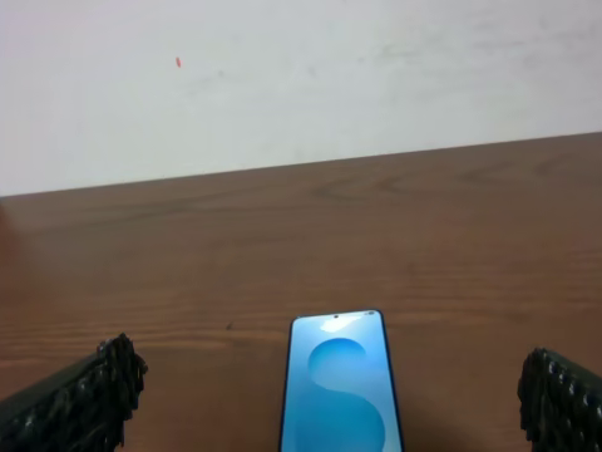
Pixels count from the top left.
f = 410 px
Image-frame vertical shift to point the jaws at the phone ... Down
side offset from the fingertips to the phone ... Right: 0.3 inches
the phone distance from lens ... 10.2 inches
